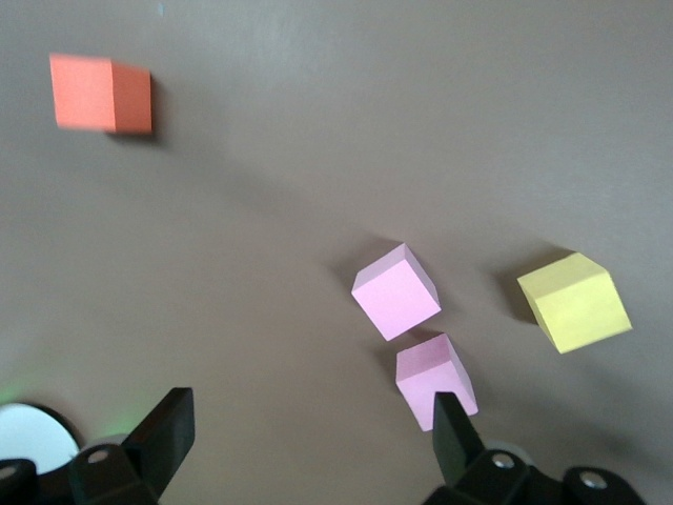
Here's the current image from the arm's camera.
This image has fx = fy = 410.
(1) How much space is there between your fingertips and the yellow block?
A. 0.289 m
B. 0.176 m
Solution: A.
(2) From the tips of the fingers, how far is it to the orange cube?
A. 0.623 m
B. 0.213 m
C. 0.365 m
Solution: C.
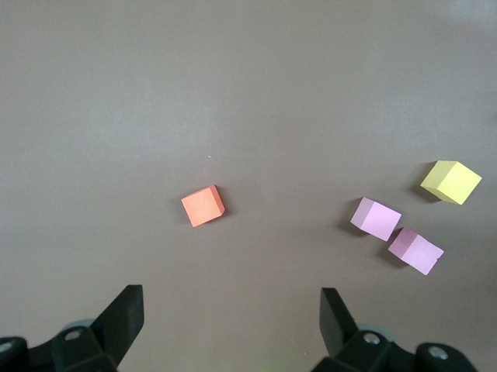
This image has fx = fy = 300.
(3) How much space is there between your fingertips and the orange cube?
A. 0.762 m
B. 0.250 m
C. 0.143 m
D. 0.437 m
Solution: D.
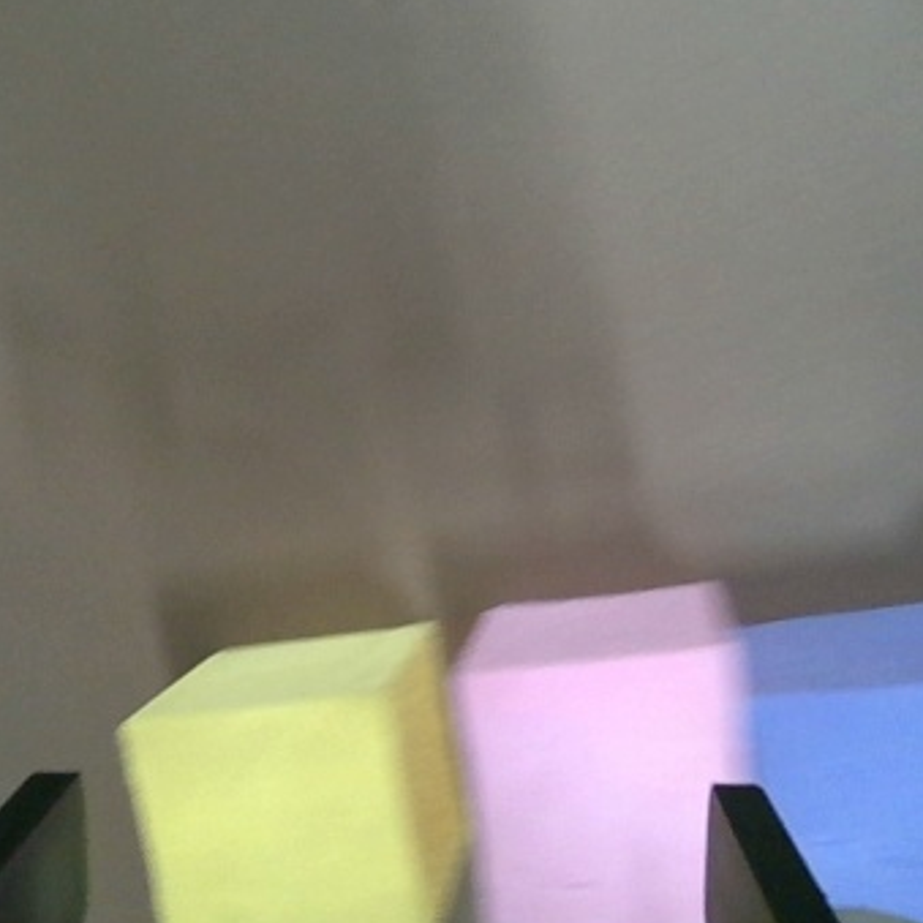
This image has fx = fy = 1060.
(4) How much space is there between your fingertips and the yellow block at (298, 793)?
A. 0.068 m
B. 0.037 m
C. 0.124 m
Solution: A.
